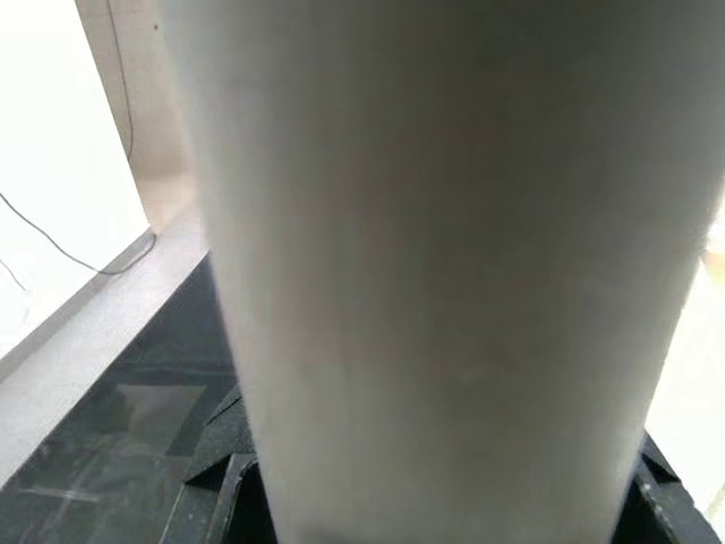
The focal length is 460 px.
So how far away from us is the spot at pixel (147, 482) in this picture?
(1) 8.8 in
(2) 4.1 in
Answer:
1
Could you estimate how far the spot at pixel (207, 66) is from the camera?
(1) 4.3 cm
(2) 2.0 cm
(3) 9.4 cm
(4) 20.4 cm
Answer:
1
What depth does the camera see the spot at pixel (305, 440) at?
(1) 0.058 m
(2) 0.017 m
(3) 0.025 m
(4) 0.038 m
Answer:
1
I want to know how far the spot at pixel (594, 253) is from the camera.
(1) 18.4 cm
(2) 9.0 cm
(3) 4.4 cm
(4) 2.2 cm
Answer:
3
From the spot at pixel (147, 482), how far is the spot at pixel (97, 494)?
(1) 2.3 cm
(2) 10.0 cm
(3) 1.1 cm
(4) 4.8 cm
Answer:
1
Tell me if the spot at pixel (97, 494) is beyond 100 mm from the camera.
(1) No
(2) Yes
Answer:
2
